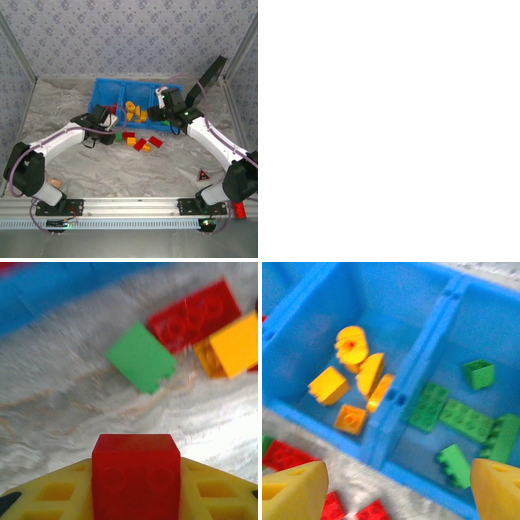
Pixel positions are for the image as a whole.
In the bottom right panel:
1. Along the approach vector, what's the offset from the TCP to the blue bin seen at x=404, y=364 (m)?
roughly 0.122 metres
